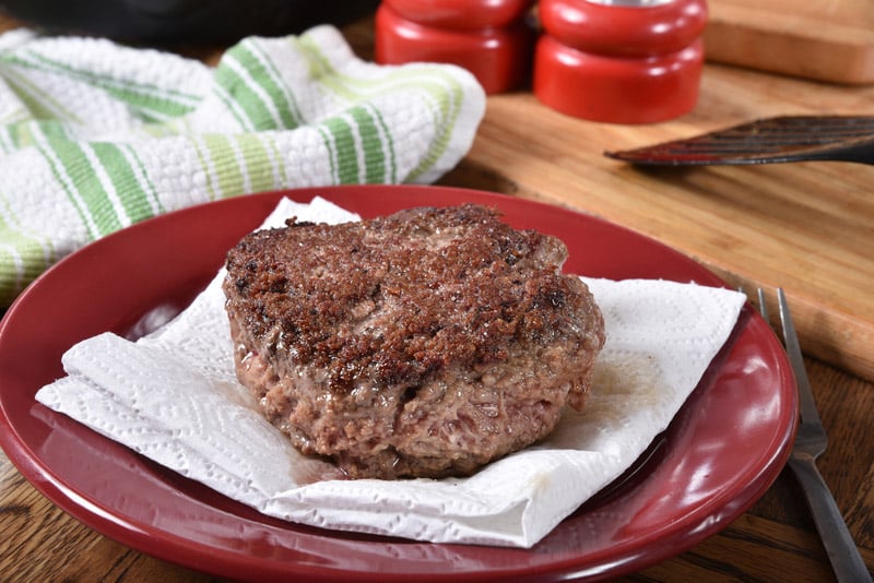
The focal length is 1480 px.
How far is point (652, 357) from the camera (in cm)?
42.9
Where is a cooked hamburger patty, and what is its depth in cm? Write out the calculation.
Location: (411, 338)
Edge pixels: (231, 325), (598, 348)
Apparent size = √((598 - 231)² + (348 - 325)²) = 368 px
True size ≈ 9.9 cm
Distance from the camera = focal length × true size / apparent size = 1480 × 9.9 / 368 = 39.8 cm
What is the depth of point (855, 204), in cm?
57.4
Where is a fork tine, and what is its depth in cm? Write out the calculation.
Location: (796, 361)
Edge pixels: (778, 288), (812, 421)
Apparent size = √((812 - 778)² + (421 - 288)²) = 137 px
True size ≈ 4.3 cm
Distance from the camera = focal length × true size / apparent size = 1480 × 4.3 / 137 = 46.5 cm
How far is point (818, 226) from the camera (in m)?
0.56
